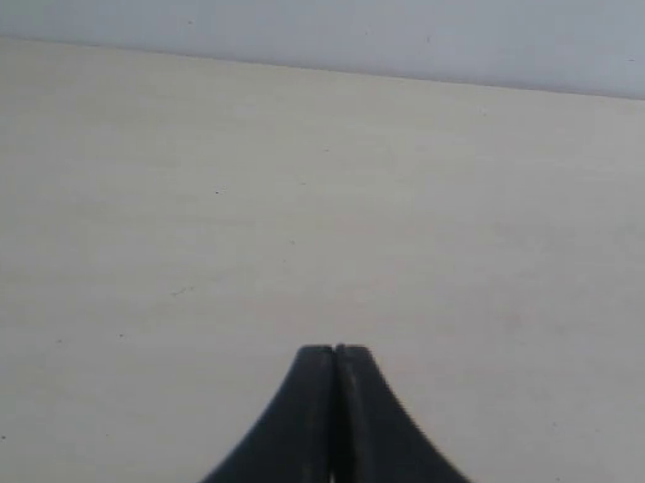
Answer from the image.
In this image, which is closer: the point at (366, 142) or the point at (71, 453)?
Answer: The nearer one is the point at (71, 453).
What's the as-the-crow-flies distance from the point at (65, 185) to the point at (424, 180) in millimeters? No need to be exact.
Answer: I'd say 275 millimetres.
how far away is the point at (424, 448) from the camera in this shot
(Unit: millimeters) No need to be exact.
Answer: About 82 millimetres.
